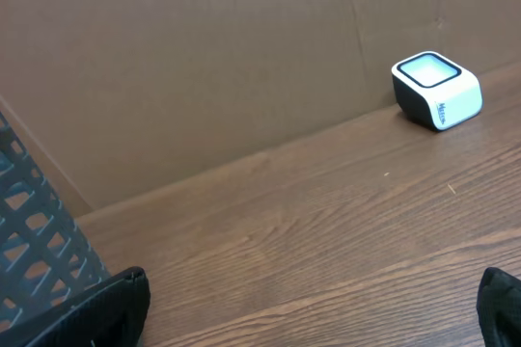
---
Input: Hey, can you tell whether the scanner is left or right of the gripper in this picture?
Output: right
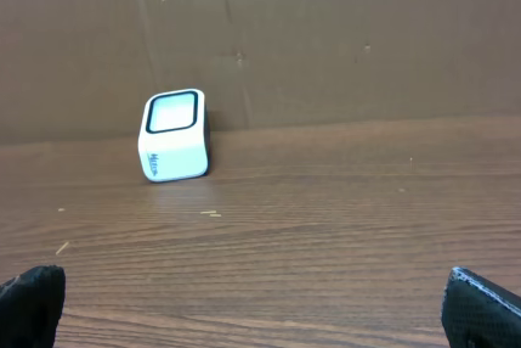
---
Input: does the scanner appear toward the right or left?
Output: left
